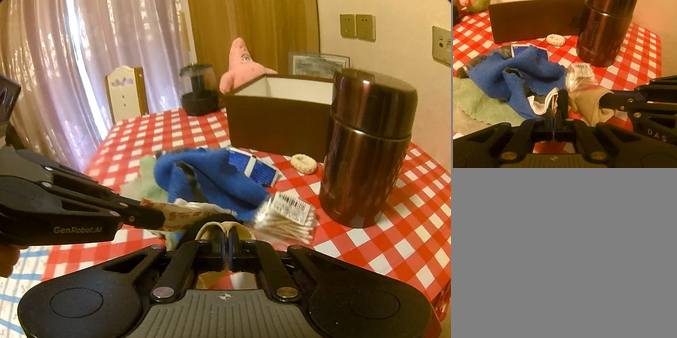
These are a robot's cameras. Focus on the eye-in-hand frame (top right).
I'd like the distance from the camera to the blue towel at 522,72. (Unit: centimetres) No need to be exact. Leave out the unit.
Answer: 24
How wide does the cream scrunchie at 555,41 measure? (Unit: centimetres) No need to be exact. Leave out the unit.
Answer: 5
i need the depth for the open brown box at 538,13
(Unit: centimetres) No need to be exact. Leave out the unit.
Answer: 36
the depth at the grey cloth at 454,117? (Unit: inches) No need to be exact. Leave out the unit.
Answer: 9
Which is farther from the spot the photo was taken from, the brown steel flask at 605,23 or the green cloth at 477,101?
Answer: brown steel flask
